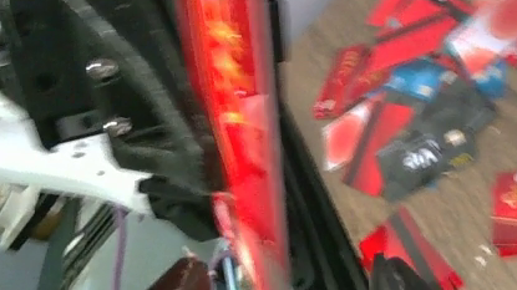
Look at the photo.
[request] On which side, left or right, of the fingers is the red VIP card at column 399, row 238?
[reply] right
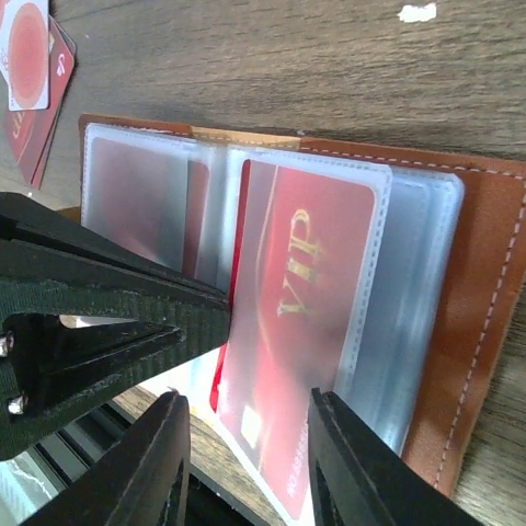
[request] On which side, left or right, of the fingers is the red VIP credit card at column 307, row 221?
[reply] right
